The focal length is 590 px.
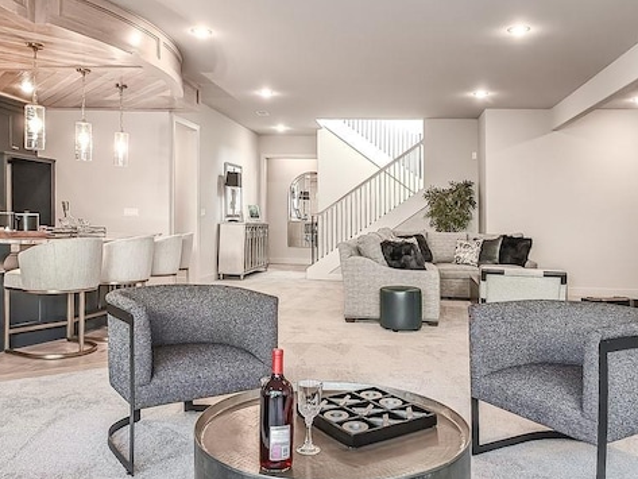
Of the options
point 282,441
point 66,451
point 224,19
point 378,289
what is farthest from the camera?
point 378,289

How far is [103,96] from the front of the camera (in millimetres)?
7232

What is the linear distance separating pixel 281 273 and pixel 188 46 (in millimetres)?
6073

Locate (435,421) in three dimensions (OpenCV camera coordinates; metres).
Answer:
(0.37, 0.58, 1.89)

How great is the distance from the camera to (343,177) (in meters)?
10.9

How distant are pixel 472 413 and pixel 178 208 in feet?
24.0

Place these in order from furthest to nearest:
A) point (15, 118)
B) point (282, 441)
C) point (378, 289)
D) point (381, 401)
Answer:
point (15, 118) → point (378, 289) → point (381, 401) → point (282, 441)

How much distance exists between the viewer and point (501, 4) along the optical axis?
182 inches

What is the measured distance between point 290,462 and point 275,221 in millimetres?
11882

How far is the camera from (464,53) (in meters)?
5.99

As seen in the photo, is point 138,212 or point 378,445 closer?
point 378,445

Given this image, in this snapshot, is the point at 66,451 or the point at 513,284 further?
the point at 513,284

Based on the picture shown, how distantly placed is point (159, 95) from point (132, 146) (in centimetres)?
141

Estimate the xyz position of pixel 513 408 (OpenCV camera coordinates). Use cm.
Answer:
(81, 71, 251)

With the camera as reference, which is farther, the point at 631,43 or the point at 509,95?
the point at 509,95

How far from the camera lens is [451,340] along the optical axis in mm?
5279

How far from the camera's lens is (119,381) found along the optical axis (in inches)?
102

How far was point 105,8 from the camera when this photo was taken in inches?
176

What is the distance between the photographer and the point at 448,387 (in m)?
3.81

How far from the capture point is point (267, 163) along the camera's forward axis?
1322 cm

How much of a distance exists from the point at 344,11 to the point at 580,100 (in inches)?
164

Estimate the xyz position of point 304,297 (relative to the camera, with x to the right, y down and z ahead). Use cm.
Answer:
(-20, 78, 795)

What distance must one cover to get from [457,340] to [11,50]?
4.69 meters
